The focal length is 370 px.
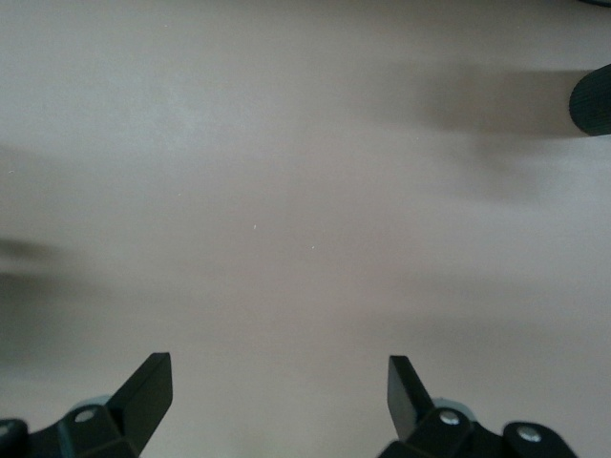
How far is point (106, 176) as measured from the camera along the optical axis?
1.926 ft

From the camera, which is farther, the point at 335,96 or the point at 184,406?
the point at 184,406

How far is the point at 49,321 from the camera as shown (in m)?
0.63

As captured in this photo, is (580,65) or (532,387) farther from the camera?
(532,387)

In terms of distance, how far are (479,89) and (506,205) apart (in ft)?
0.59

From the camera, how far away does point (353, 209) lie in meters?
0.57

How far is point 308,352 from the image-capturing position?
1.995ft

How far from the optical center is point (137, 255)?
602mm

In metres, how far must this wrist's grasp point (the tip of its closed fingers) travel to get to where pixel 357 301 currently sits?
0.44

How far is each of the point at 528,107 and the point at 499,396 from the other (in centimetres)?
45.8

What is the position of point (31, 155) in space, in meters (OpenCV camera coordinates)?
(-0.446, -0.122, 0.589)

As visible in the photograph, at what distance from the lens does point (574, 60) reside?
52.8cm

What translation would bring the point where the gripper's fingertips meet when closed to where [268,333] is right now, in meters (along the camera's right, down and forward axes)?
(-0.054, 0.110, 0.444)

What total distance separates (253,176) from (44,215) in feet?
1.16

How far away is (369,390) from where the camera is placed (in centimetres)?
61.0

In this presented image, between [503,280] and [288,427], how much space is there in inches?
16.96

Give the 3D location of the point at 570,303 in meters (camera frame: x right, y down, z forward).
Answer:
(0.412, 0.115, 0.574)

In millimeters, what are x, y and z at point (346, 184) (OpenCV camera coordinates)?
(59, -71, 569)

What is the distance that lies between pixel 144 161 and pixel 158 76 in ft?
0.43

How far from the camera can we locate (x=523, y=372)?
0.59m

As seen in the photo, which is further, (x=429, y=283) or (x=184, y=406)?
(x=184, y=406)

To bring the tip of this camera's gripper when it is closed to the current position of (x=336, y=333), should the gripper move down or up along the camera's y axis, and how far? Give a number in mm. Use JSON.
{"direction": "down", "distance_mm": 108}

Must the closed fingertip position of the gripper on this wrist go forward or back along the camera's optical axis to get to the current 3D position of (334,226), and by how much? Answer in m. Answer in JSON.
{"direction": "forward", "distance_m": 0.415}

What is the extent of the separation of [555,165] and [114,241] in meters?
0.70

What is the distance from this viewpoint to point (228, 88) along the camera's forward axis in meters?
0.56
